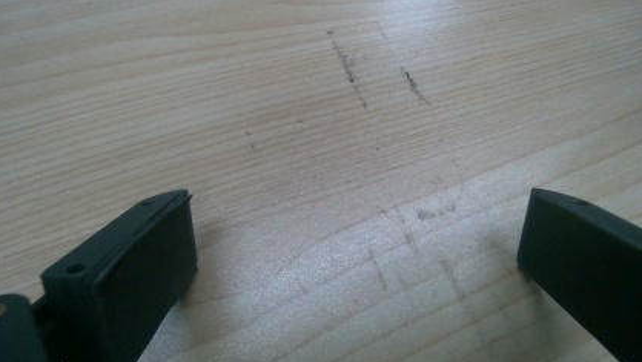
For this image, determine the depth of the point at x=103, y=129. I need it in inches. Round it. Return JSON.

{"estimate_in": 5}

Determine whether the point at x=466, y=264 is located at a distance greater than 8 inches from the camera. Return JSON.

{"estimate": false}

I'm trying to tell which is farther from the camera, the point at x=542, y=306 or the point at x=228, y=148. Return JSON.

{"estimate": "point at x=228, y=148"}

